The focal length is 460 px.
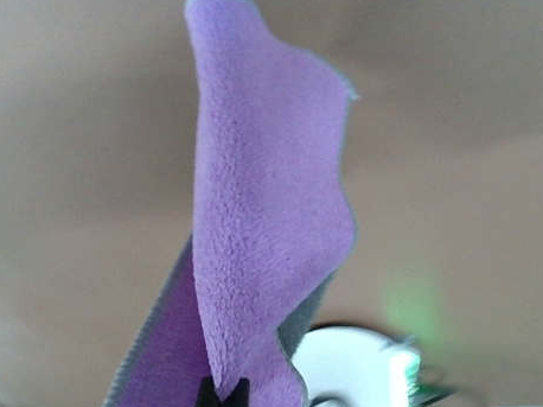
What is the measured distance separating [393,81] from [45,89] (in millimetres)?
294

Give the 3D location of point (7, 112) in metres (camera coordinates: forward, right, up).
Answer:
(0.423, -0.246, 0.085)

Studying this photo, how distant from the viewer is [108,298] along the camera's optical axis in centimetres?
60.4

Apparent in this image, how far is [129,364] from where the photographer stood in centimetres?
15.0

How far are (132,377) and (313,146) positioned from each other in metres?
0.115

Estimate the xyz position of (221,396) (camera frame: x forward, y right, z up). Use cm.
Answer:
(14.0, -1.6, -6.1)

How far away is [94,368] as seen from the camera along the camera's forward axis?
75.5 cm

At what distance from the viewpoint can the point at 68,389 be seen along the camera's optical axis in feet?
2.741

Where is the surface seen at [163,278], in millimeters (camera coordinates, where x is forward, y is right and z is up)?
(558, -134, -92)

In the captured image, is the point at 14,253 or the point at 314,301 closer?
the point at 314,301

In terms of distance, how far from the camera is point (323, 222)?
0.184 metres

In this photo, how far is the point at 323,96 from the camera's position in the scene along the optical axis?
0.212 m

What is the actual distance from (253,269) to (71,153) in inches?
13.78

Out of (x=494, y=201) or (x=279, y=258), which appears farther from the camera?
(x=494, y=201)

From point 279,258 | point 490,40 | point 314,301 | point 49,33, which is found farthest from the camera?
point 49,33

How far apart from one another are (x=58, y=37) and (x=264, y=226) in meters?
0.296

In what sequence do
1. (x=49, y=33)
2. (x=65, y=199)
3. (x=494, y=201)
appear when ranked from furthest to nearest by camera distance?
1. (x=65, y=199)
2. (x=494, y=201)
3. (x=49, y=33)

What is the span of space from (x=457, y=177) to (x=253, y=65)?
10.74 inches

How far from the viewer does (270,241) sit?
16.8cm

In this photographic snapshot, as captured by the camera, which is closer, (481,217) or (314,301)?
(314,301)

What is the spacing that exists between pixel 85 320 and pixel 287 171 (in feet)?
1.885

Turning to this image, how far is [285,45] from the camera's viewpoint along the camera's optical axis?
208 mm

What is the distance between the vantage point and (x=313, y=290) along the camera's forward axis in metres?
0.187
